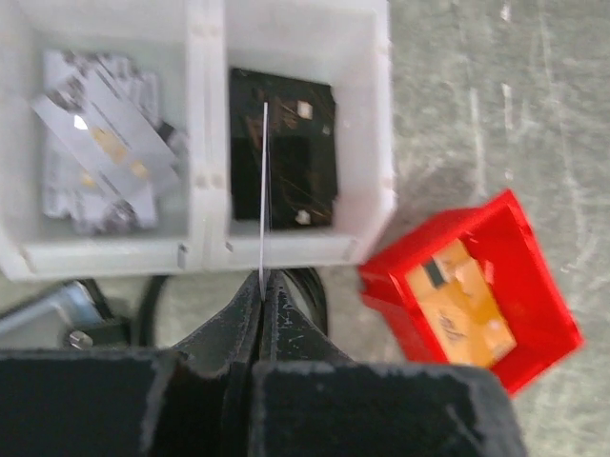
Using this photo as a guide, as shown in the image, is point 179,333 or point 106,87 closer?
point 106,87

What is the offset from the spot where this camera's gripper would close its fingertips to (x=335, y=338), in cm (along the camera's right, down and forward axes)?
(3.8, 7.4, 19.6)

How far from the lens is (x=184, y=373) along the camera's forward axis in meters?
0.039

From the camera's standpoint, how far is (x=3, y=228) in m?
0.214

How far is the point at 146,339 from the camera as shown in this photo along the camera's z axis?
290 millimetres

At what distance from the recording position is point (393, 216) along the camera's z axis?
365mm

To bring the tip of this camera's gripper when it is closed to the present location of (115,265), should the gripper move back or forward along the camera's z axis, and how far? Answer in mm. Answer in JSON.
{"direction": "forward", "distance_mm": 107}

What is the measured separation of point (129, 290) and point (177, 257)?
0.060 meters

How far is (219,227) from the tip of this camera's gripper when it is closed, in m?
0.111

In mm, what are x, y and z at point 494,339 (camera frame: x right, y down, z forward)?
(170, 100, 376)

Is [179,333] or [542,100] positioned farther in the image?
[542,100]

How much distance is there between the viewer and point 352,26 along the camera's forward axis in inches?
11.25

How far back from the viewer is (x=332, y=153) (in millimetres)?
330

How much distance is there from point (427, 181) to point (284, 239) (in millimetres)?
163

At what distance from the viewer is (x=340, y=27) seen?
0.289 metres

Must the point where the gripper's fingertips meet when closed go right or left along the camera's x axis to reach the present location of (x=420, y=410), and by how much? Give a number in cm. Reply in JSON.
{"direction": "right", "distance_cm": 2.2}

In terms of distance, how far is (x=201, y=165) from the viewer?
23.6cm

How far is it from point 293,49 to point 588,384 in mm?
444

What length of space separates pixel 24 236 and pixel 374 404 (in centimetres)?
27.2

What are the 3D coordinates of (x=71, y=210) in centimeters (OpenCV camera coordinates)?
(-15.9, -1.2, 27.1)

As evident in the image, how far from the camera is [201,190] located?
0.237 metres

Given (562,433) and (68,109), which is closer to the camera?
(68,109)

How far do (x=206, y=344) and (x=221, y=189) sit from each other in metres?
0.168

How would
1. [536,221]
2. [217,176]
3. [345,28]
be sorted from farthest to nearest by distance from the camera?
[536,221] → [345,28] → [217,176]

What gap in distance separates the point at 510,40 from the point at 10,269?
18.28 inches

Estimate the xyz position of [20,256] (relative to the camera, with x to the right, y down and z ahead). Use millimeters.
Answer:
(-166, 16, 231)

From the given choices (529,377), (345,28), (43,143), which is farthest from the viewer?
(529,377)
